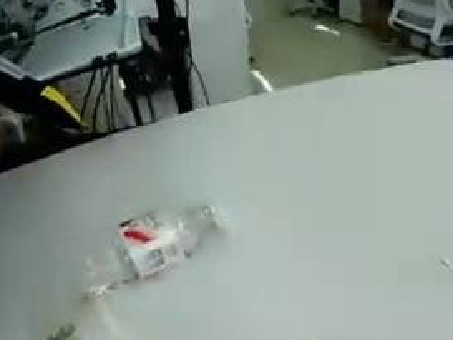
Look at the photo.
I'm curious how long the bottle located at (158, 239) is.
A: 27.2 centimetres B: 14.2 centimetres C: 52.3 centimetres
B
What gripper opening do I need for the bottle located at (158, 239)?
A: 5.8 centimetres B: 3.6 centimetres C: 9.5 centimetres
A
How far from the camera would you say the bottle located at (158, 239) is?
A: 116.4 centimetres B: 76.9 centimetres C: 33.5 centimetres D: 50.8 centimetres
C
